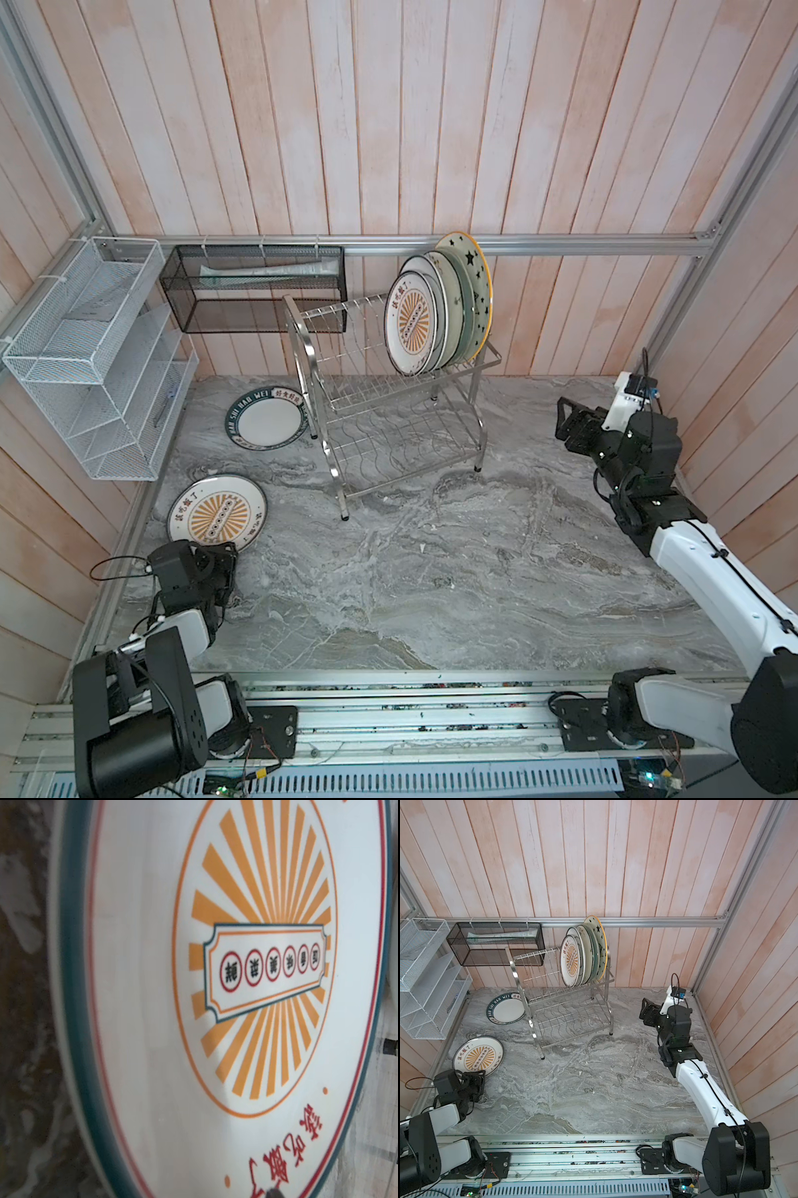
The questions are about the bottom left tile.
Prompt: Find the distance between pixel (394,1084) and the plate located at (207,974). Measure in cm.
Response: Roughly 41.5 cm

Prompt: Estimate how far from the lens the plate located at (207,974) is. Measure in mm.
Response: Roughly 102 mm

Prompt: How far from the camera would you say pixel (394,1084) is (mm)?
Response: Roughly 411 mm

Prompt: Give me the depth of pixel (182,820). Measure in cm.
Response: Roughly 8.6 cm

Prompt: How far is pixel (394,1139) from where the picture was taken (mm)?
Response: Roughly 457 mm

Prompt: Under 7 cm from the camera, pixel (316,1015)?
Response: No

